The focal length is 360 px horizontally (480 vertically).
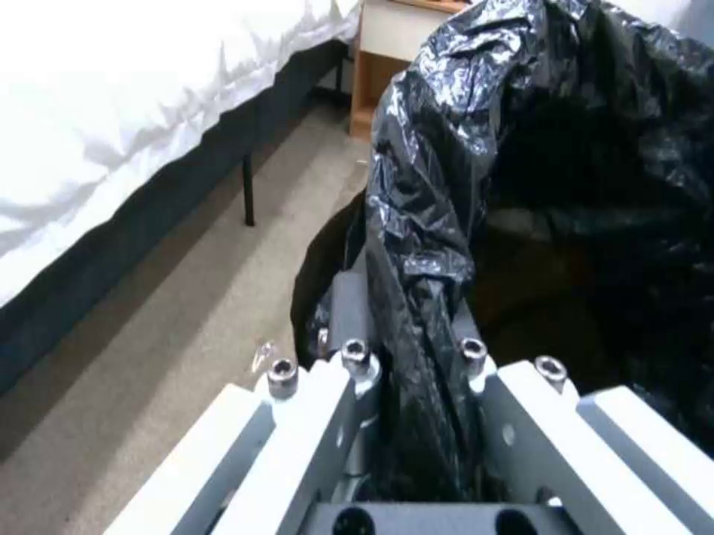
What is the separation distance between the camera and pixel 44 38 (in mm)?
380

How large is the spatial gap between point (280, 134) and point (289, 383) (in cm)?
152.8

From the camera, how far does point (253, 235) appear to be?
104.2 centimetres

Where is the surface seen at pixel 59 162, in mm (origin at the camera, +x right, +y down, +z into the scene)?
(-329, -85, 397)

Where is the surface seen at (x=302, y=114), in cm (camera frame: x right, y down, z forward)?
(-25.4, -52.6, 169.4)

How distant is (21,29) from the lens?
1.194 ft

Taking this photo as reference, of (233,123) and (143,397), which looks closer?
(143,397)

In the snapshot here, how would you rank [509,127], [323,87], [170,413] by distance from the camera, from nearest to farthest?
[509,127] → [170,413] → [323,87]

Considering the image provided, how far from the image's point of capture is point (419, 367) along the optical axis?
3.59 inches

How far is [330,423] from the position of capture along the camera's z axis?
78mm

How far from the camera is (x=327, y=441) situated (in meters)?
0.077

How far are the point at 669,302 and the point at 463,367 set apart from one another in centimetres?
14.6

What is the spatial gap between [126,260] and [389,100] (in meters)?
0.590

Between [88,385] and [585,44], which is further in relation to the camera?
[88,385]

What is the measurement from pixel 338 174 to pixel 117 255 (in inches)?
34.69

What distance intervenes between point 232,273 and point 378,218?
0.877 meters

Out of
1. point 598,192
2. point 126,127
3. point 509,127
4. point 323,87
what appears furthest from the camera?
point 323,87

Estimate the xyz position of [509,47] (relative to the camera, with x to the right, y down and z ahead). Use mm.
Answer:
(54, -58, 129)

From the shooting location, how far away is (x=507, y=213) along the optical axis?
0.186 meters

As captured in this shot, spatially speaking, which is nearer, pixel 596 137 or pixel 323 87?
pixel 596 137

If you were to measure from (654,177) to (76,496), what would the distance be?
73.6 cm

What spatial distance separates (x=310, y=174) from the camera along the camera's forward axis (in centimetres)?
132.3

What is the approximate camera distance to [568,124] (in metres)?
0.155
